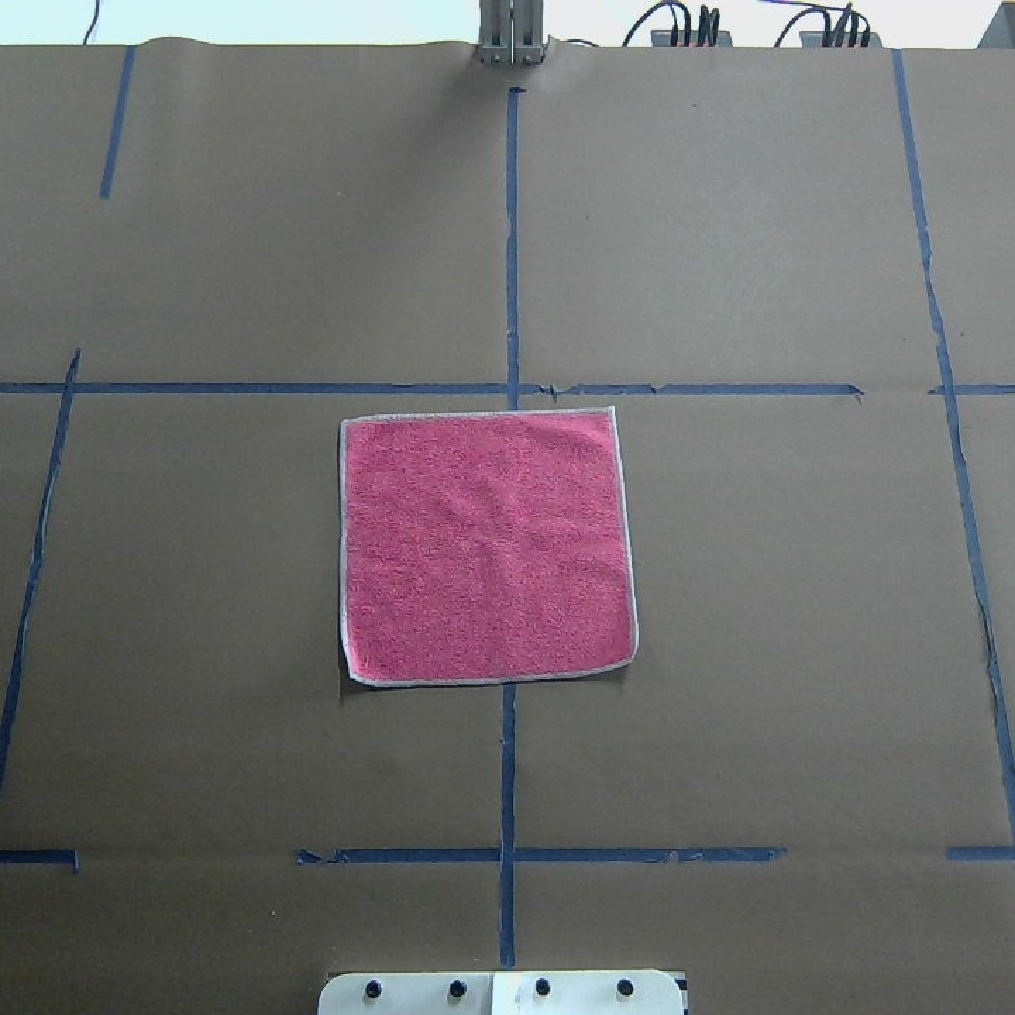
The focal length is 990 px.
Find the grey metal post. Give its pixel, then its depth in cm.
(512, 33), 99.1 cm
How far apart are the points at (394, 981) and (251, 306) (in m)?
0.597
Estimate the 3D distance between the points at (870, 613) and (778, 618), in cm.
7.8
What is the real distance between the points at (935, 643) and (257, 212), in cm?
74.2
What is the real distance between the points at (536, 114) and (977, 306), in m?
0.476
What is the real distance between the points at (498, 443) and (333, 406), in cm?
15.6
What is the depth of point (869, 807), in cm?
77.0
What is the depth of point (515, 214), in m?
0.967
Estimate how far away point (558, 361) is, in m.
0.910
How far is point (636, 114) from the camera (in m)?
1.012
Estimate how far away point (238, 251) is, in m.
0.944
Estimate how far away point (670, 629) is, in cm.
82.0
